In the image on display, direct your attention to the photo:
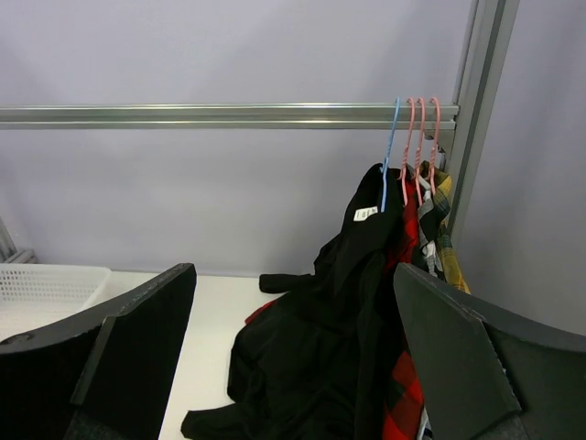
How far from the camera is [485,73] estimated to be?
0.426m

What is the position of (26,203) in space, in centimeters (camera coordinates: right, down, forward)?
(-72.4, -5.6, 94.8)

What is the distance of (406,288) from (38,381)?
11.3cm

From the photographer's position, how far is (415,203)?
18.11 inches

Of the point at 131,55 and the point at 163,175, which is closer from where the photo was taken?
the point at 131,55

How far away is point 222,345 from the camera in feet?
2.506

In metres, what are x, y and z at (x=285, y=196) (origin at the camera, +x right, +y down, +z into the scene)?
(-0.028, -0.066, 0.866)

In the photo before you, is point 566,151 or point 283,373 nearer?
point 566,151

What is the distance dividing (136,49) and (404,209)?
24.13 inches

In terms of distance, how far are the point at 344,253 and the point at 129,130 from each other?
2.035ft

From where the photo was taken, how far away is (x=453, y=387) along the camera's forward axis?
0.096 metres

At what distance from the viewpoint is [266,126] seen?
1.610ft

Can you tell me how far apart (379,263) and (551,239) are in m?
0.262

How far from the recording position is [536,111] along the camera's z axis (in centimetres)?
50.3

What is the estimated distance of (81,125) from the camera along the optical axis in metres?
0.505

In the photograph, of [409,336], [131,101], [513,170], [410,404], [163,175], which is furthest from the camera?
[163,175]

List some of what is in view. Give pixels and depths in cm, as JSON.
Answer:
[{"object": "plain black shirt", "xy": [339, 340], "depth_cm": 66.3}, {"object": "aluminium rail", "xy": [202, 115], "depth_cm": 48.8}, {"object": "yellow-and-dark plaid shirt", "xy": [442, 231], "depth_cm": 43.3}, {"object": "check shirt", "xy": [426, 221], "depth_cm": 42.6}]

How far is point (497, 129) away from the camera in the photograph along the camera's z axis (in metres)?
0.556
